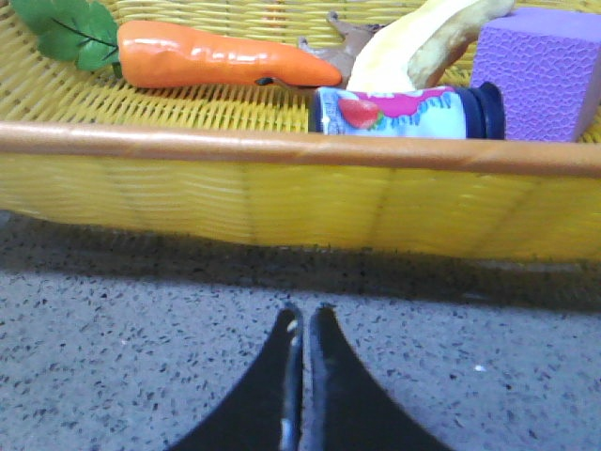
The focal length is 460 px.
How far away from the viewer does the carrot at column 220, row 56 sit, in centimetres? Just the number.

29.2

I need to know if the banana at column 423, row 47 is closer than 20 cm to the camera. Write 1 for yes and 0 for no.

0

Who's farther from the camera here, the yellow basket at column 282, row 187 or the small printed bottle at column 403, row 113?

small printed bottle

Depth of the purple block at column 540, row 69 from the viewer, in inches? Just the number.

9.6

